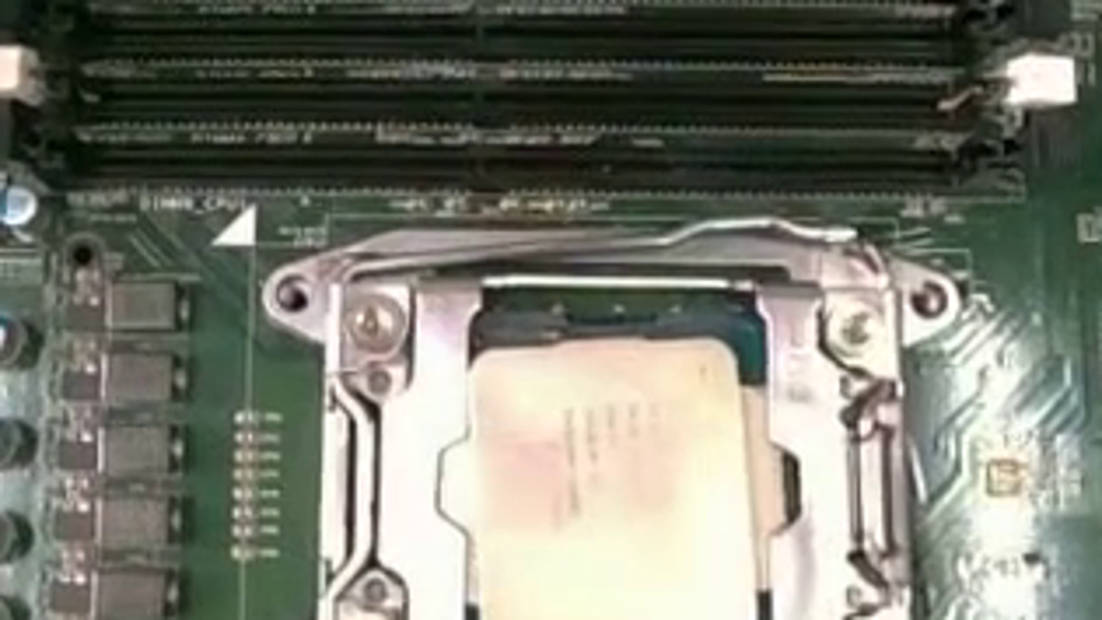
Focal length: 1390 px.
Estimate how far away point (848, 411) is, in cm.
19.8
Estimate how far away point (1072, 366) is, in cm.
20.4
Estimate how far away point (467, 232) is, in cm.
20.7
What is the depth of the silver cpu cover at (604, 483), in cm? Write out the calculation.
Actual size ~ 8.3 cm
Endpoints: (324, 493), (908, 473)
Size in pixels = sqrt((908 - 324)**2 + (493 - 473)**2) = 584 px
Depth = focal length * actual size / size in pixels = 1390 * 8.3 / 584 = 19.8 cm
